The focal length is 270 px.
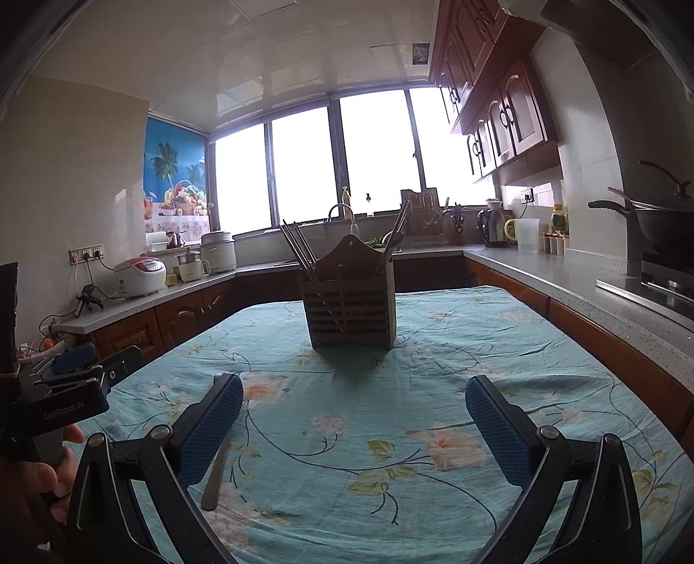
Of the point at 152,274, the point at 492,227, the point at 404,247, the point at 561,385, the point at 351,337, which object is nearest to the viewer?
the point at 561,385

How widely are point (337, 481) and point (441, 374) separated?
0.187 m

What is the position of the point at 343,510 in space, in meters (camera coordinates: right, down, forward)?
(-0.006, 0.148, 0.141)

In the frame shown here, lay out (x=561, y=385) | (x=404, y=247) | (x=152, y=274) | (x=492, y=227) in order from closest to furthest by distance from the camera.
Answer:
1. (x=561, y=385)
2. (x=152, y=274)
3. (x=492, y=227)
4. (x=404, y=247)

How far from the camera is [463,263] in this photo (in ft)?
4.240

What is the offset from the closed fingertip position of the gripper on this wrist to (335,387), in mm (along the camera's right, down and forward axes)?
(-21, 72, 181)

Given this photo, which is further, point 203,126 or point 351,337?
point 203,126

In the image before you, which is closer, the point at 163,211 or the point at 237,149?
the point at 163,211

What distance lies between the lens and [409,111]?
1.716 m

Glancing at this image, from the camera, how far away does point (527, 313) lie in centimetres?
44.2

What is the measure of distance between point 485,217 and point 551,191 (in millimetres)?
432

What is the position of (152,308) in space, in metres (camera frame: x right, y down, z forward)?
(-0.882, 0.051, 0.935)

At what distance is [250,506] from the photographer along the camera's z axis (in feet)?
0.468

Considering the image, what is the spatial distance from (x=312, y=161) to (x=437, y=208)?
3.575 feet

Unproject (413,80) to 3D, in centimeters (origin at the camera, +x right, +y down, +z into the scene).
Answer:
(50.2, -177.0, 161.2)

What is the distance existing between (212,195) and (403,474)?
262.5cm

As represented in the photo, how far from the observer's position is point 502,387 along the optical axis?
246 millimetres

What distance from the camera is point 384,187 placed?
1919 millimetres

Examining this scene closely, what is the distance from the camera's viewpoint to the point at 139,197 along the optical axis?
1.299 meters

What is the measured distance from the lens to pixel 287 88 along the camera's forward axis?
1619 millimetres

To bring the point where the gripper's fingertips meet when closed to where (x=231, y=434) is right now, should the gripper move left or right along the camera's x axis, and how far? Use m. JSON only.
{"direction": "left", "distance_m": 0.125}

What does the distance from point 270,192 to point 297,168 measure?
12.04 inches

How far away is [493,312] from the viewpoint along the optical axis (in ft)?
1.558

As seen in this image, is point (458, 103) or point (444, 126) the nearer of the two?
point (458, 103)

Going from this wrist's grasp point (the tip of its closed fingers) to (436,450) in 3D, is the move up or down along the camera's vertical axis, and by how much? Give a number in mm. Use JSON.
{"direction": "down", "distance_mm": 91}

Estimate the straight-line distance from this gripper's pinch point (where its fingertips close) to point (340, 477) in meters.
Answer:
0.114

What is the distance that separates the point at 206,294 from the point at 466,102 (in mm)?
1804
